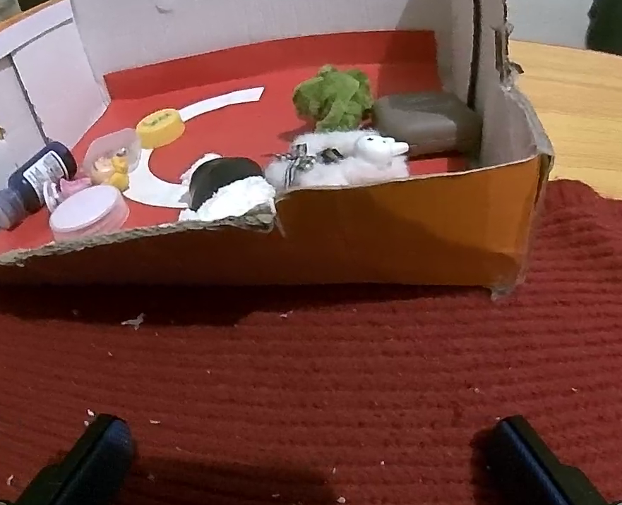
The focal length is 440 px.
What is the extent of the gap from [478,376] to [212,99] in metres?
0.254

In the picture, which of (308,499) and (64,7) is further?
(64,7)

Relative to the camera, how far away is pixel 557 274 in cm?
14.2

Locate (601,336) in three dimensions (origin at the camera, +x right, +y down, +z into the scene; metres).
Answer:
(0.098, 0.026, 0.122)

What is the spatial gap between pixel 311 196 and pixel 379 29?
22.2 cm

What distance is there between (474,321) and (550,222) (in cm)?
5.9

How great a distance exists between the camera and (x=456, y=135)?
0.186 metres

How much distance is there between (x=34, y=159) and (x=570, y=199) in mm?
280

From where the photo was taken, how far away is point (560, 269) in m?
0.144

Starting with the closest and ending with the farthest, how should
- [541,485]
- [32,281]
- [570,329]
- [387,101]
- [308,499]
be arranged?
[541,485] → [308,499] → [570,329] → [32,281] → [387,101]

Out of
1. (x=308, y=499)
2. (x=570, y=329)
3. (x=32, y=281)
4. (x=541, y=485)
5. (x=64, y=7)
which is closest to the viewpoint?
(x=541, y=485)

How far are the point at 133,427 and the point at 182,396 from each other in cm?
1.9

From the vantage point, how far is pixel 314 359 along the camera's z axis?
134 millimetres

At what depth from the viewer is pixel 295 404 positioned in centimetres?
12.3

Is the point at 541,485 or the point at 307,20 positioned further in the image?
the point at 307,20

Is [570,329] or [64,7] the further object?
[64,7]

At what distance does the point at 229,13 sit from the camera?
27.5cm

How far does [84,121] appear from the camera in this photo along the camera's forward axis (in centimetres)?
29.8

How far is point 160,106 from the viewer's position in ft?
0.983

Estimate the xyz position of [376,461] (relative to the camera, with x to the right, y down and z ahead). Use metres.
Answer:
(0.018, 0.056, 0.107)

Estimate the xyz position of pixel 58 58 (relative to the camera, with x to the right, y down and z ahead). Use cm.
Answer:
(-18.5, -15.0, 26.4)

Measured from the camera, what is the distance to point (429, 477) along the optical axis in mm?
101

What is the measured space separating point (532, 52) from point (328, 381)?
1.171 ft
